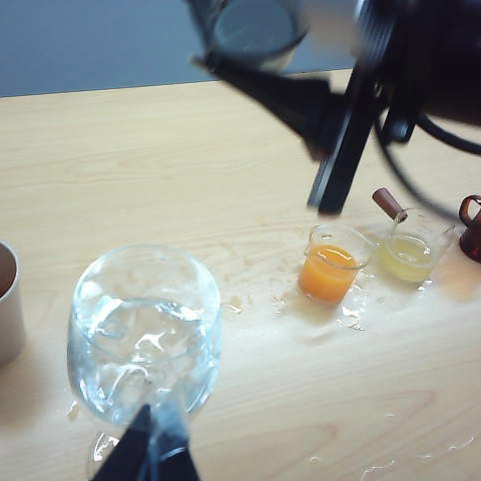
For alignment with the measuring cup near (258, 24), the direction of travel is right.
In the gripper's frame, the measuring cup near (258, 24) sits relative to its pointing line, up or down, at 6.4 cm up.
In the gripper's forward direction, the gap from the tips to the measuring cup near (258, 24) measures 18.2 cm.
